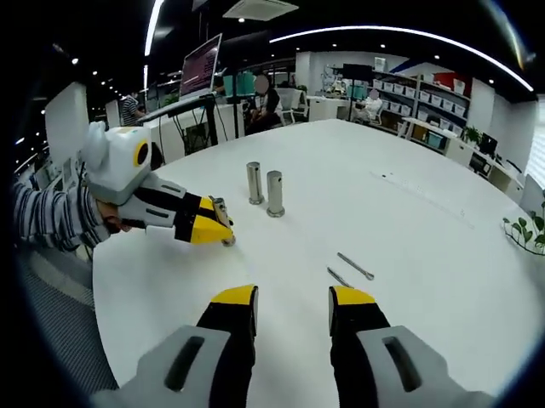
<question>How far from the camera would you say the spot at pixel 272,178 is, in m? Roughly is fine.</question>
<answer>0.22 m.</answer>
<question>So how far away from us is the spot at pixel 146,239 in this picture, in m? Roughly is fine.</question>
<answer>0.21 m.</answer>
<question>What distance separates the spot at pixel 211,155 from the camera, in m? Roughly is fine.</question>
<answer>0.46 m.</answer>
